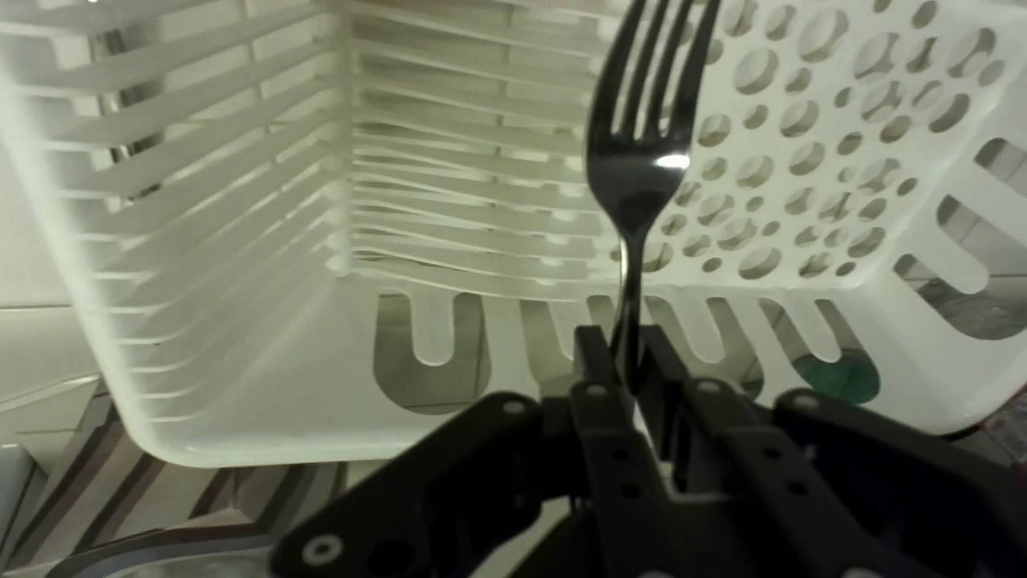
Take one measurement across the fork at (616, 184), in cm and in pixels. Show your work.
Actual size ≈ 2.2 cm
Edges: (586, 179), (673, 195)
Size in pixels = √((673 − 586)² + (195 − 179)²) = 88 px
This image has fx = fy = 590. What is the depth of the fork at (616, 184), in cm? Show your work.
Distance = focal length × actual size / size in pixels = 590 × 2.2 / 88 = 14.8 cm
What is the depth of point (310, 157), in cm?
25.9
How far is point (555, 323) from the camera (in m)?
0.339
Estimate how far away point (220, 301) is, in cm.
23.0
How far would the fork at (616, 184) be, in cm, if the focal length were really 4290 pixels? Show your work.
Distance = focal length × actual size / size in pixels = 4290 × 2.2 / 88 = 107.2 cm
